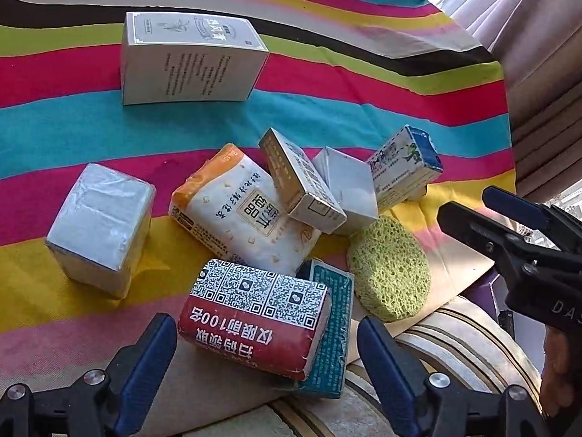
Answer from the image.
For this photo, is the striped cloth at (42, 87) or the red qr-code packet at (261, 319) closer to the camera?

The red qr-code packet sits closer.

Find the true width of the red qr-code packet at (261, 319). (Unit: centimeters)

It's about 3.9 cm across.

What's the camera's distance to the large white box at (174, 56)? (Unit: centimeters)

The camera is 15.3 cm from the large white box at (174, 56).

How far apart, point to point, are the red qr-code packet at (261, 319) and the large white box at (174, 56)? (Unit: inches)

6.2 in

